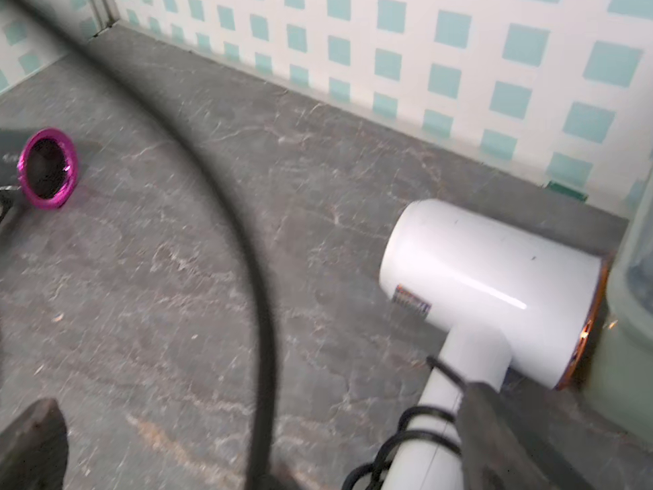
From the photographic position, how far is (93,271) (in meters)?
0.38

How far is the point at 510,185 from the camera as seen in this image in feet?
1.35

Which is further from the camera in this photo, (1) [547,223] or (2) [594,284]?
(1) [547,223]

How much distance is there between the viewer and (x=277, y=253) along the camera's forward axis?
14.96 inches

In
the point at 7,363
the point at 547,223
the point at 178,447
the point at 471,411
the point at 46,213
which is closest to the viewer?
the point at 471,411

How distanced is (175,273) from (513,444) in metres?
0.33

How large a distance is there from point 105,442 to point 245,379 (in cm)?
9.9

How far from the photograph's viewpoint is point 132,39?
615mm

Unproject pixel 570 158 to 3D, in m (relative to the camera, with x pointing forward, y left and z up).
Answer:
(0.426, -0.207, 0.074)

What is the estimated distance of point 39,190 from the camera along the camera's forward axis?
1.305 feet

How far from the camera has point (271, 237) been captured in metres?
0.39

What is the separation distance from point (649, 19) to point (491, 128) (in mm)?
141

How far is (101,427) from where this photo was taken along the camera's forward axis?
304 millimetres

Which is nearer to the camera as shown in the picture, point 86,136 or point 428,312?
point 428,312

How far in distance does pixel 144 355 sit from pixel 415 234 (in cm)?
21.1

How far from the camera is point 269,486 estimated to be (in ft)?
0.89

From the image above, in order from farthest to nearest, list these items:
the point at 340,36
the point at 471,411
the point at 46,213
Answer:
the point at 340,36, the point at 46,213, the point at 471,411

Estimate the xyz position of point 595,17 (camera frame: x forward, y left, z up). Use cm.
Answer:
(34.3, -19.1, 15.6)

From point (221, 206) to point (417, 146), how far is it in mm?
195

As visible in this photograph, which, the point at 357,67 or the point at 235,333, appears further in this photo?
the point at 357,67

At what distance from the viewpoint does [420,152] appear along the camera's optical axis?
43.9 cm

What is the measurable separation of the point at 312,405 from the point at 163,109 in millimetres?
366

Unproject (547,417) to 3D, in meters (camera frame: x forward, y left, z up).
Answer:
(0.306, -0.125, -0.090)
